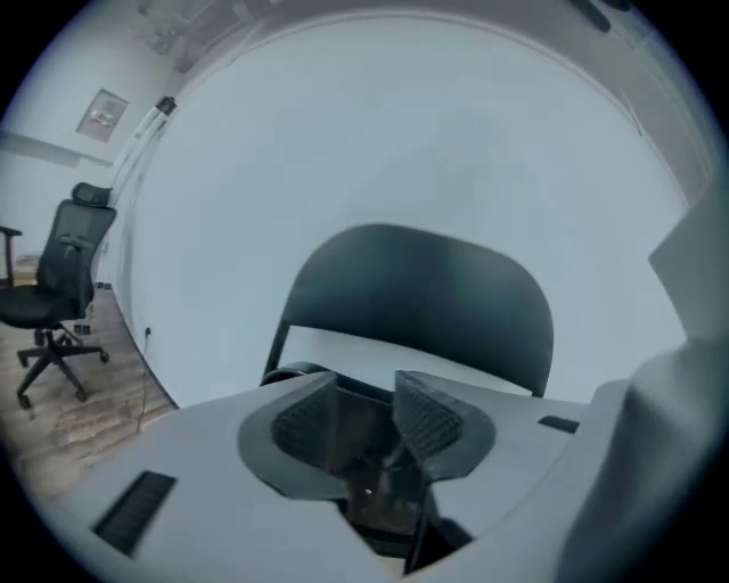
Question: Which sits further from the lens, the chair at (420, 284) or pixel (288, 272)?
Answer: That's pixel (288, 272).

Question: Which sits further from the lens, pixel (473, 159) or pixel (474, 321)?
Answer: That's pixel (473, 159).

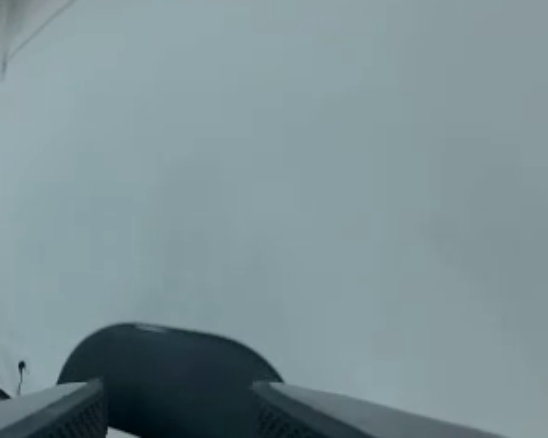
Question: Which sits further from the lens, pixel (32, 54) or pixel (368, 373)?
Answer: That's pixel (32, 54).

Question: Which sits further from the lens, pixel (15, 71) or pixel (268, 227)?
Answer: That's pixel (15, 71).

